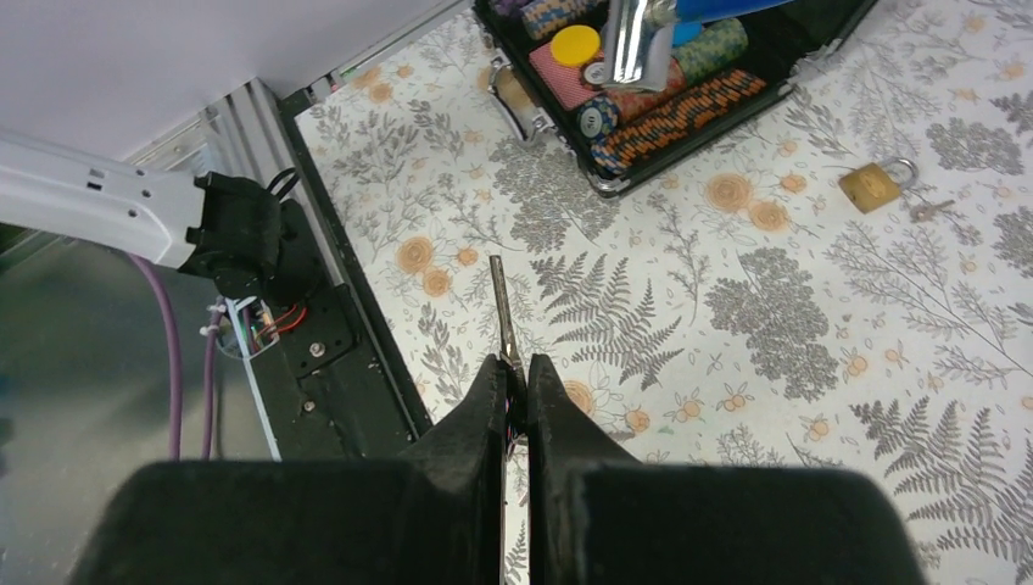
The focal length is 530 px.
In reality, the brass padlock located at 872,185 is 3 cm wide.
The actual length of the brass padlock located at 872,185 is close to 6 cm.
